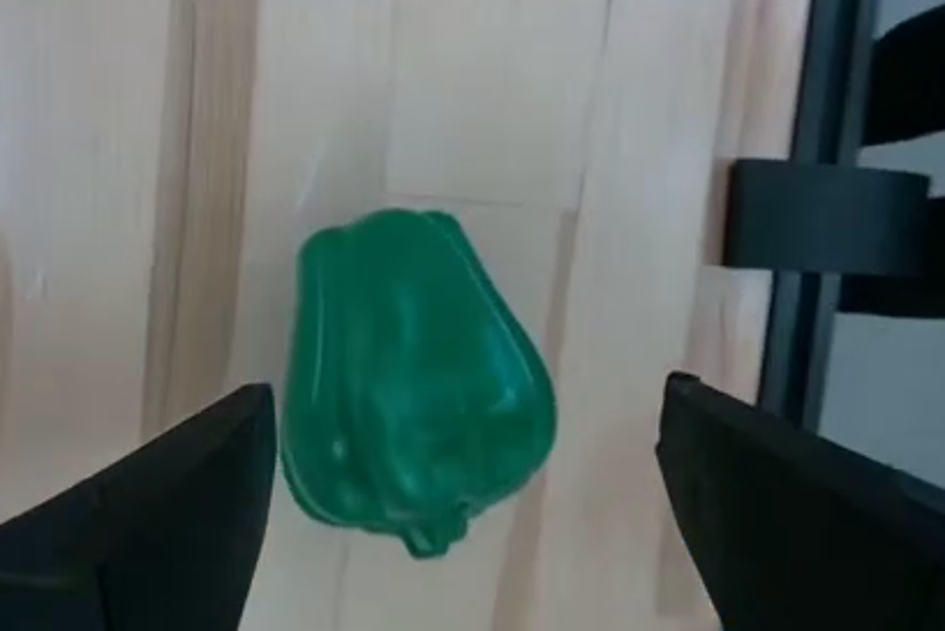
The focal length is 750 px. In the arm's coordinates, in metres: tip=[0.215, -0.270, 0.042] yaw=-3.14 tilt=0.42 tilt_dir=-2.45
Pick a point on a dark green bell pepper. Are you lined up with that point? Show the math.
Dark green bell pepper: pixel (417, 412)
Spot straight below the gripper: (446, 403)
Gap right in the image ≈ -0.004 m
Gap up in the image ≈ -0.001 m
Image right, in the arm's axes = (cos(yaw), sin(yaw)) = (cos(-3.14), sin(-3.14)) = (-1.000, -0.002)
Image up, in the arm's axes = (-sin(yaw), cos(yaw)) = (0.002, -1.000)
Move = gap right * image right + gap up * image up = -0.004 * (-1.000, -0.002) + (-0.001) * (0.002, -1.000) = (0.004, 0.001) m
Target = tip + move = (0.215, -0.270) + (0.004, 0.001) = (0.219, -0.269) m
Length of the move = sqrt(0.004^2 + 0.001^2) = 0.004 m
Lined up (within 0.02 m)? 0.004 < 0.02, so yes
